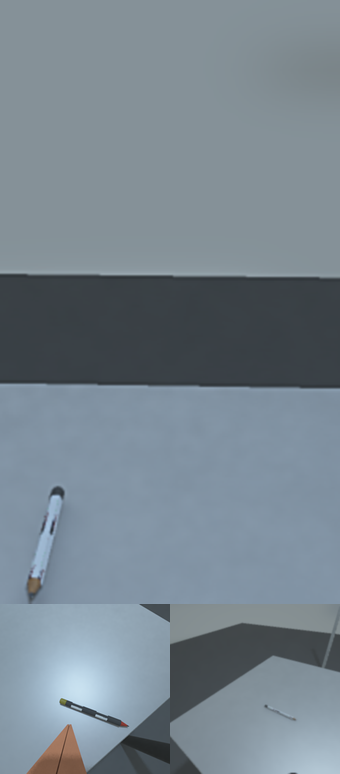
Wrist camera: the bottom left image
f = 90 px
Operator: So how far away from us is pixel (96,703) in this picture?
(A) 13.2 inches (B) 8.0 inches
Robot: (B) 8.0 inches
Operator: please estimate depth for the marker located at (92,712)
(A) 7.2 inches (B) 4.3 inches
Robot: (A) 7.2 inches
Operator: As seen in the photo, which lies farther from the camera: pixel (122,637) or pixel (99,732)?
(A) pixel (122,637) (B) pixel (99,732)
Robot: (A) pixel (122,637)
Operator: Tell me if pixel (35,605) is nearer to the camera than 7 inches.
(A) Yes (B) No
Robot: (B) No
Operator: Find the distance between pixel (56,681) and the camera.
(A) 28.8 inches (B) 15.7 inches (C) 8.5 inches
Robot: (C) 8.5 inches
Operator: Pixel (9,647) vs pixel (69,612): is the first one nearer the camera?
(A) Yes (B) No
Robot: (A) Yes
